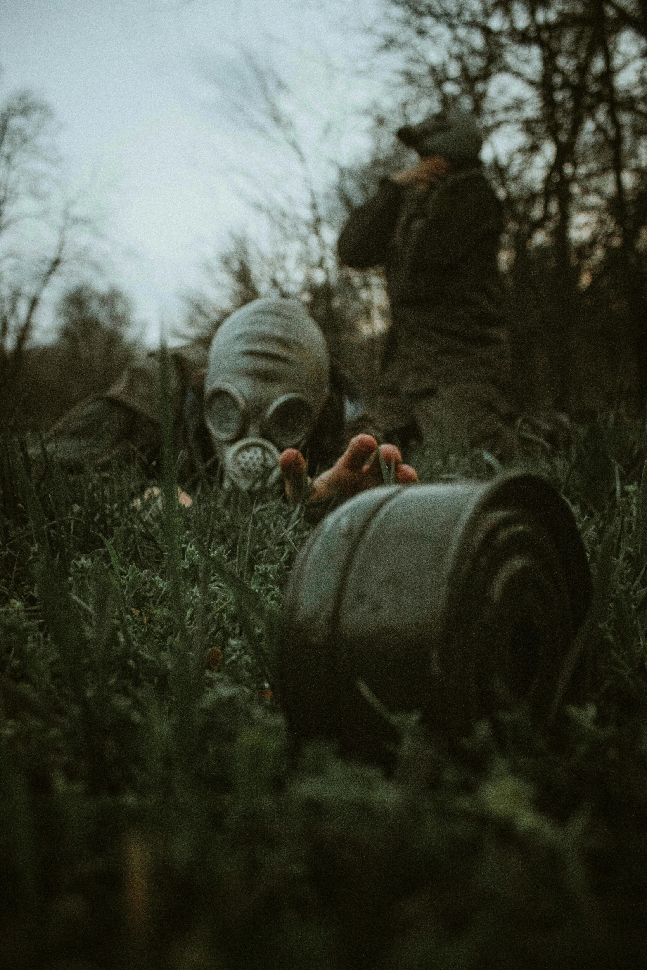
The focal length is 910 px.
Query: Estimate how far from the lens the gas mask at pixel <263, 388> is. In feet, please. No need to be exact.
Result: about 4 feet
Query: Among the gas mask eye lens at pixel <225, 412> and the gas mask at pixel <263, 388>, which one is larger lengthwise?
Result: the gas mask
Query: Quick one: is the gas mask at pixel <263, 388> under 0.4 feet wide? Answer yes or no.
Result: no
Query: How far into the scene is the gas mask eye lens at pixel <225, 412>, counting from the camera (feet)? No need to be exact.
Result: about 4 feet
